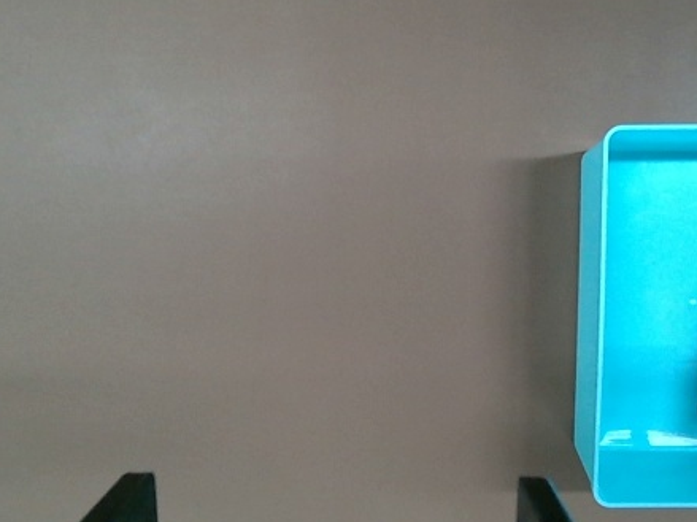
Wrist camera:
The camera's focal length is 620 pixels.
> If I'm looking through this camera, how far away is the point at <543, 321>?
60.1 centimetres
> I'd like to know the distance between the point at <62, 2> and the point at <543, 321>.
57.2 centimetres
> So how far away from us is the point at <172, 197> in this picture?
62.8 centimetres
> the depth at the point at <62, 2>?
62.2 centimetres
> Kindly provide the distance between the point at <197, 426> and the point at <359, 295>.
21.9 centimetres
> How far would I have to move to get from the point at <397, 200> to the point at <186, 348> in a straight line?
26.4 centimetres
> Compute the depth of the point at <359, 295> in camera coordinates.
61.8 centimetres
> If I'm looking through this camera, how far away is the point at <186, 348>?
64.1 centimetres
